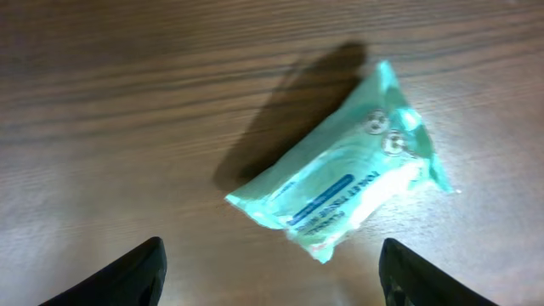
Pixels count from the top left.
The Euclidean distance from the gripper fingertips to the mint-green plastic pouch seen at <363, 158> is 8 cm.
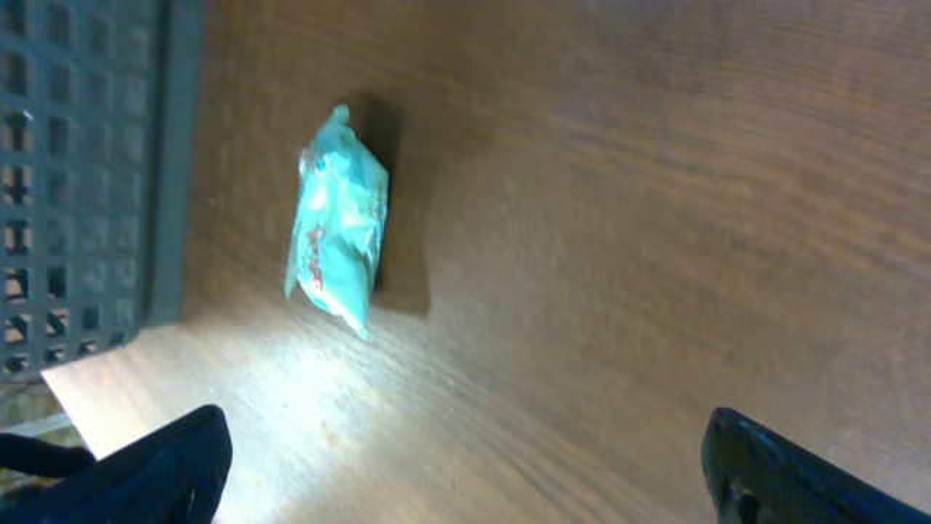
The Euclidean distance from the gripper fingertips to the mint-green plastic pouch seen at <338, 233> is 20 cm.
